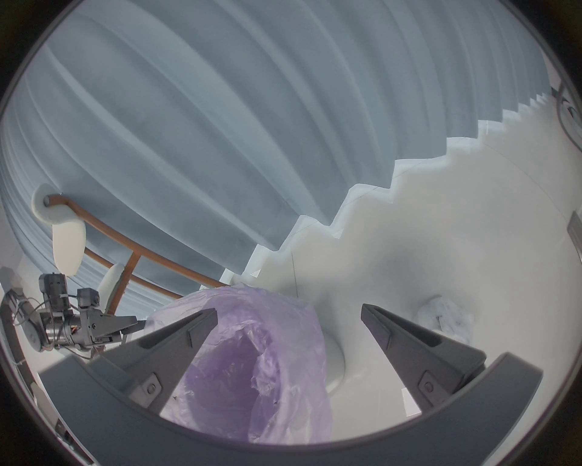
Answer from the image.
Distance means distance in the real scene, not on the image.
Prompt: The spot at pixel [285, 177] and the spot at pixel [293, 163]: distance? Answer in a sentence.
Response: The 3D distance between the spot at pixel [285, 177] and the spot at pixel [293, 163] comes to 1.8 in.

Prompt: Would you say the spot at pixel [285, 177] is behind the spot at pixel [386, 335], depth-wise, from the camera's view? True or false?
Response: True

Prompt: Camera distance of the spot at pixel [382, 314]? Answer in a sentence.
Response: The spot at pixel [382, 314] lies at roughly 2.9 in from the camera.

Prompt: Is the spot at pixel [374, 273] less than 6.1 in away from where the picture was taken? True or false?
Response: False

Prompt: Looking at this photo, what's the depth of the spot at pixel [208, 213]? Answer in a sentence.
Response: The estimated depth of the spot at pixel [208, 213] from the camera is 18.4 in.

Prompt: Distance from the spot at pixel [386, 335] to the spot at pixel [374, 273]? Answer in a sentence.
Response: Measured point to point, the spot at pixel [374, 273] and the spot at pixel [386, 335] are 12.3 in apart.

Prompt: Camera-to-spot at pixel [293, 163] range? Answer in a sentence.
Response: The photo places the spot at pixel [293, 163] at a depth of 12.8 in.

